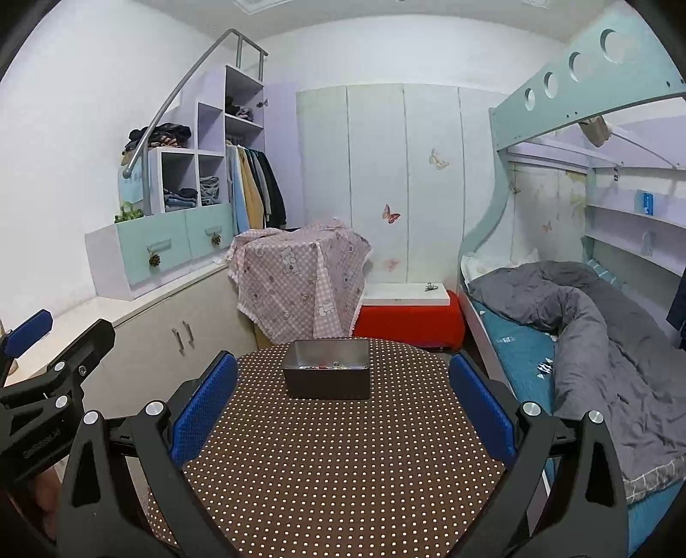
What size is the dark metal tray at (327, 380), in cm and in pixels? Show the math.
Real size ≈ 14.0 cm
Edges: (281, 369), (370, 369)
Size in pixels = 370 - 281 = 89 px
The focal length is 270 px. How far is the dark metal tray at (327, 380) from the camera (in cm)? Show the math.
Distance = focal length × real size / size in pixels = 270 × 14.0 / 89 = 42.5 cm
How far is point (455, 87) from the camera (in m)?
1.340
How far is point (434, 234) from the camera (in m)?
1.715
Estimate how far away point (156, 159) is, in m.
0.804
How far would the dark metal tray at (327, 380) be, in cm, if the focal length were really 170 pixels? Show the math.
Distance = focal length × real size / size in pixels = 170 × 14.0 / 89 = 26.7 cm
